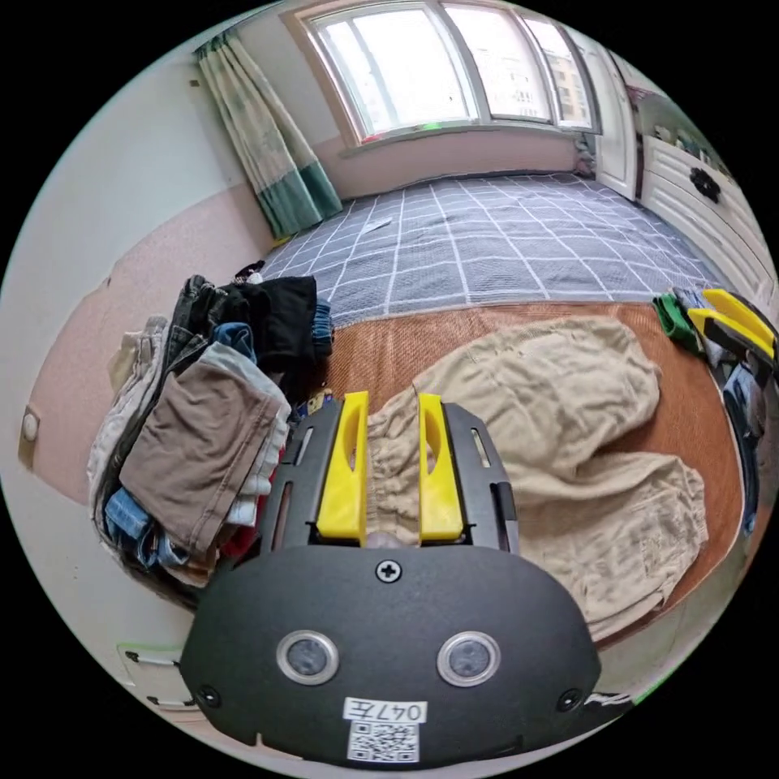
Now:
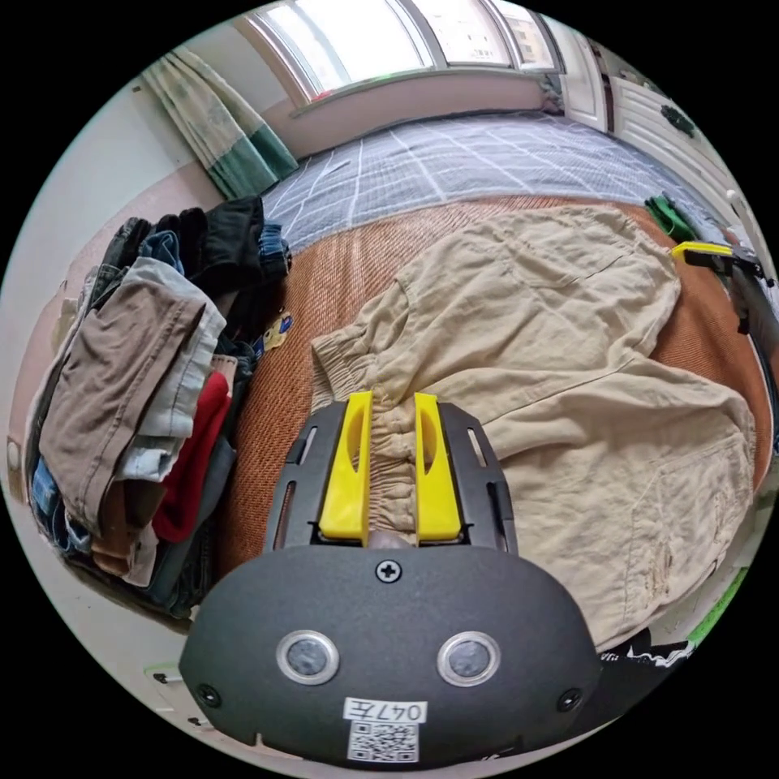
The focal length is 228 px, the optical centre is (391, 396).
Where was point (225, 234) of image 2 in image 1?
[286, 319]
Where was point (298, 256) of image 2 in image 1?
[340, 331]
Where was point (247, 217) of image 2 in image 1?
[305, 302]
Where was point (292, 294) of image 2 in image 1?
[334, 373]
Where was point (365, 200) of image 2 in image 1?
[401, 284]
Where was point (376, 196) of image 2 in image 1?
[412, 282]
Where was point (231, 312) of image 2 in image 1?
[284, 380]
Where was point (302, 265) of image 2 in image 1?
[343, 345]
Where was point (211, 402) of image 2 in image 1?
hidden
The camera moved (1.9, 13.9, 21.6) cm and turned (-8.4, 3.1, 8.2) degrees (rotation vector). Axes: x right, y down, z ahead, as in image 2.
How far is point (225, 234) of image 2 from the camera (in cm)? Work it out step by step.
Same point in image 1: (286, 319)
Lens distortion: too large to triangulate
Estimated depth ~ 42.3 cm
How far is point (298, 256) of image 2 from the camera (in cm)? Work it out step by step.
Same point in image 1: (340, 331)
Lens distortion: too large to triangulate
Estimated depth ~ 74.7 cm
